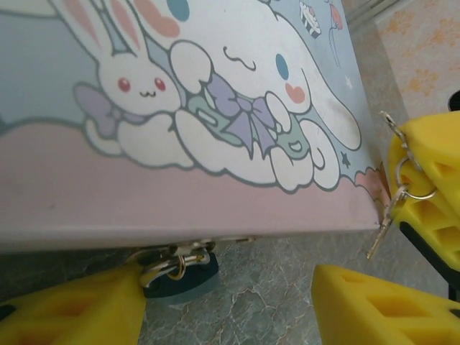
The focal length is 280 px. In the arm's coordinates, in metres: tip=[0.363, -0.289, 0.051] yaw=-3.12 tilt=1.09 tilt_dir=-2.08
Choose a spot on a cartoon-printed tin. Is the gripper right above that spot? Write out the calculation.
Cartoon-printed tin: at (215, 108)
Where the gripper would land: (215, 278)
Gap right in the image ≈ -0.036 m
Gap up in the image ≈ 0.030 m
Image right, in the arm's axes = (cos(yaw), sin(yaw)) = (cos(-3.12), sin(-3.12)) = (-1.000, -0.022)
Image up, in the arm's axes = (-sin(yaw), cos(yaw)) = (0.022, -1.000)
Move = gap right · image right + gap up · image up = -0.036 · (-1.000, -0.022) + 0.030 · (0.022, -1.000) = (0.037, -0.029) m
New position = tip + move = (0.363, -0.289) + (0.037, -0.029) = (0.400, -0.318) m
Length of the move = √(0.037² + (-0.029)²) = 0.047 m
Lined up (within 0.02 m)? 0.047 ≥ 0.02, so no
